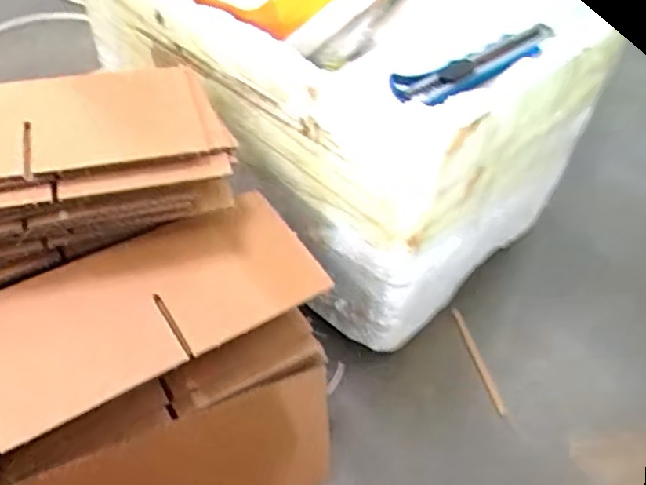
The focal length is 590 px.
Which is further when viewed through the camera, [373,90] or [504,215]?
[504,215]

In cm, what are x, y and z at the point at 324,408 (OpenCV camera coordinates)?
(0.1, 13.9, 49.7)

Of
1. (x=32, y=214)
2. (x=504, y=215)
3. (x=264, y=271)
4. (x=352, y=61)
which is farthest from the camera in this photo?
(x=504, y=215)

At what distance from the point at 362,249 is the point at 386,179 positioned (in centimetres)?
7.7

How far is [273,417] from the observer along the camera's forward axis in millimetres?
471

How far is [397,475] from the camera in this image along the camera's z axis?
0.541 meters

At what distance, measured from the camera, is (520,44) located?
503mm

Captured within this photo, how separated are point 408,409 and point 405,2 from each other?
0.441 meters

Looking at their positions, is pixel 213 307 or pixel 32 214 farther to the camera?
pixel 213 307

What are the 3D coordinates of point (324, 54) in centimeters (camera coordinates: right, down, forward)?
(0.2, -18.7, 58.9)

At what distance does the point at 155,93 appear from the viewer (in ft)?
1.708

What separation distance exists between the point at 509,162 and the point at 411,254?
13.3 centimetres

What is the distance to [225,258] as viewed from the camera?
496mm

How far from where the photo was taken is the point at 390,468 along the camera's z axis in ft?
1.782

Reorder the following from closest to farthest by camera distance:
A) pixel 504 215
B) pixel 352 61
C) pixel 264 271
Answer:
pixel 264 271 → pixel 352 61 → pixel 504 215

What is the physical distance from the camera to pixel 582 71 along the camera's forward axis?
55.2 cm

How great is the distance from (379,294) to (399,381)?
10.3 cm

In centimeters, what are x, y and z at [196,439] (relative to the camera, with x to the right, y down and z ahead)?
(-9.9, 15.3, 46.2)

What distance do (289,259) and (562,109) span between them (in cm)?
30.7

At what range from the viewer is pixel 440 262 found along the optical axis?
57.6 cm

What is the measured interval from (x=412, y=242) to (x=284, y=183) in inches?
5.91

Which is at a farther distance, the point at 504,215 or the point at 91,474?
the point at 504,215

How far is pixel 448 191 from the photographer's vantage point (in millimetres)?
484
